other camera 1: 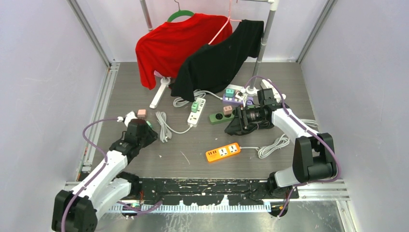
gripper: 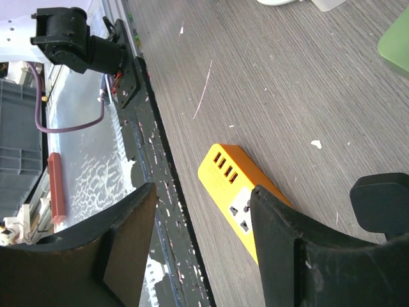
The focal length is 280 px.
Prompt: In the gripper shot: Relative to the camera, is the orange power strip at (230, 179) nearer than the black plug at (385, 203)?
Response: no

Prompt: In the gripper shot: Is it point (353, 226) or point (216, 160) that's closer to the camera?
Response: point (353, 226)

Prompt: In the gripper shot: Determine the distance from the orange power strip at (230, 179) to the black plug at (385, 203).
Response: around 13.7 cm

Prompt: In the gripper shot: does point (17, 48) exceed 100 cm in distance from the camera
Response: no

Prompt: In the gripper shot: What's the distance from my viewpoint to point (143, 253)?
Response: around 12.1 cm

